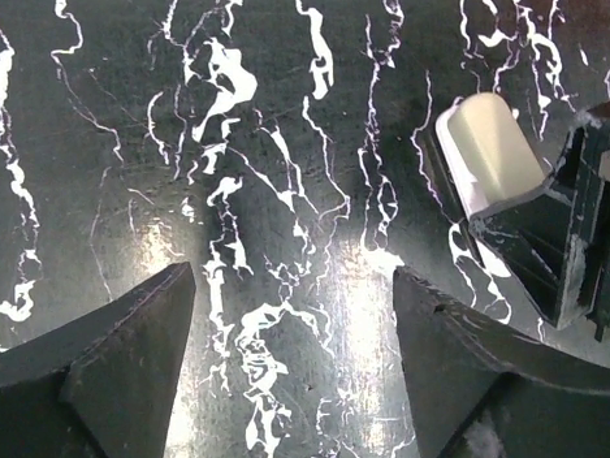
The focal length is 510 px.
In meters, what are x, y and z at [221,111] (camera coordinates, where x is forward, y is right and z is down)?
(0.286, -0.048, -0.067)

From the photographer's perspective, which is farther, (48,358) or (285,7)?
(285,7)

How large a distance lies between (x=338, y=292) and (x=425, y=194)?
7.8cm

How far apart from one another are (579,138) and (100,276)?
24.3 centimetres

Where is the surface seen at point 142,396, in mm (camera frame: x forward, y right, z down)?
(102, -32, 33)

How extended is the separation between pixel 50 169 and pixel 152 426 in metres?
0.211

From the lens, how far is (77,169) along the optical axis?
0.277m

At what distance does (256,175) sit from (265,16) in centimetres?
9.2

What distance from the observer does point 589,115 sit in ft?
0.571

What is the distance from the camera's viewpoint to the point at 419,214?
30.6 centimetres

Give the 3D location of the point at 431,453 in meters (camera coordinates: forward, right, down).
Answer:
(0.111, 0.027, 0.048)

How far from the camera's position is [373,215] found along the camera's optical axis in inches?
11.89

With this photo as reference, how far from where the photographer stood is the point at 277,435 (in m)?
0.301

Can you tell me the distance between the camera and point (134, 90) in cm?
27.9

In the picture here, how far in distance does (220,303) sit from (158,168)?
8.5 cm

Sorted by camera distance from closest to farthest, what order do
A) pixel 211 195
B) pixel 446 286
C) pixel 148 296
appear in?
pixel 148 296 < pixel 211 195 < pixel 446 286

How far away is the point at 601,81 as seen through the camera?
1.043 ft

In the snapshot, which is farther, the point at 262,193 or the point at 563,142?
the point at 563,142

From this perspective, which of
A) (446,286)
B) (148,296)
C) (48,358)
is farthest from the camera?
(446,286)

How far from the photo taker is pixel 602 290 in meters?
0.197

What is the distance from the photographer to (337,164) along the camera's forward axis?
0.975 feet

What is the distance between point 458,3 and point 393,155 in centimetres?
10.1

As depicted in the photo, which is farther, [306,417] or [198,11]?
[306,417]
